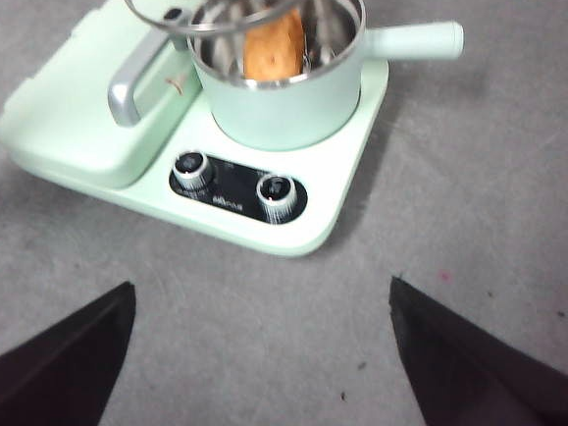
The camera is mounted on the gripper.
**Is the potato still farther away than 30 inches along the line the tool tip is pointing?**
No

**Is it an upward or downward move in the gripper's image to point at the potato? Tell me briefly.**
Looks like up.

